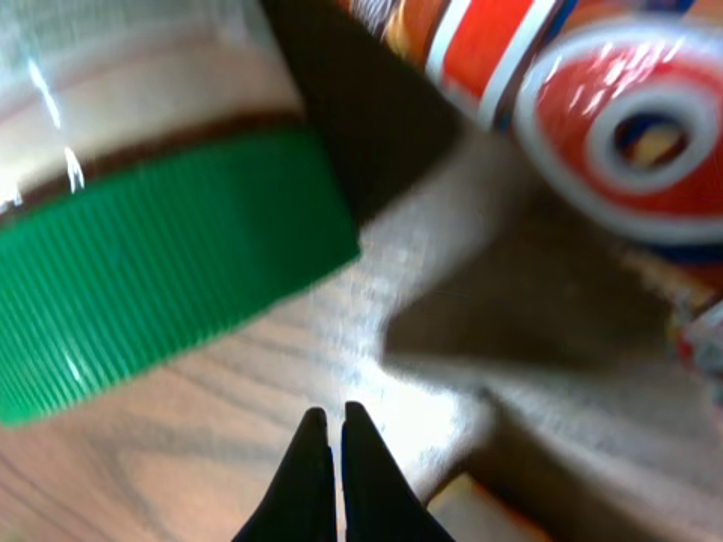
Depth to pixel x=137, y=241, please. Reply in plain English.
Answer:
It's 2.1 inches away.
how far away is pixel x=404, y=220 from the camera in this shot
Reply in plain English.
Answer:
Around 4.0 inches.
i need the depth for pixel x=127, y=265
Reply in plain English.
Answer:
It's 2.1 inches away.
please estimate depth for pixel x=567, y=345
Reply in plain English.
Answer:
Close to 3.8 inches.
